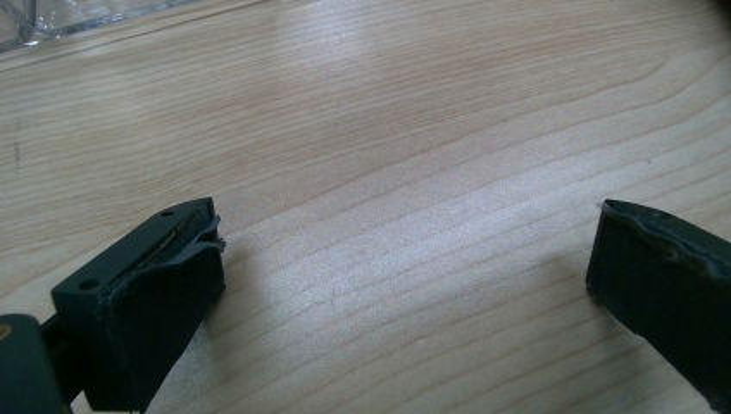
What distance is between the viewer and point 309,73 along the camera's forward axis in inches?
4.92

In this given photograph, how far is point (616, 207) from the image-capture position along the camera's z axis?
78mm

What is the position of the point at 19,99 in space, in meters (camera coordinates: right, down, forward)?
(-0.113, -0.035, 0.122)

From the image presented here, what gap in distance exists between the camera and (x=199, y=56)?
12.9 centimetres

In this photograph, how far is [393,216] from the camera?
0.338 ft

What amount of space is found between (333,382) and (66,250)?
80mm

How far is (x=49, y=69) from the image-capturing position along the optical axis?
0.13 metres

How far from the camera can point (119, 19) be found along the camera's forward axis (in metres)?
0.14

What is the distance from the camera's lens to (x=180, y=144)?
0.373ft

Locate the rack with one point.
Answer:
(68,18)

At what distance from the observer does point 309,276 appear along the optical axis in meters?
0.10

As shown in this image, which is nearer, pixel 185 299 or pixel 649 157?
pixel 185 299

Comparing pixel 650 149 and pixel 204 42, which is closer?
pixel 650 149

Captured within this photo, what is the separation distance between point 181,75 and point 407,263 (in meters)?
0.10

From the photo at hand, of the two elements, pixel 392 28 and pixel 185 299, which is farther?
pixel 392 28

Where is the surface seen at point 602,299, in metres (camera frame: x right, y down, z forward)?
(0.055, 0.021, 0.086)

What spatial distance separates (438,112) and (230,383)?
0.309 ft

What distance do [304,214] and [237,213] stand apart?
0.062ft
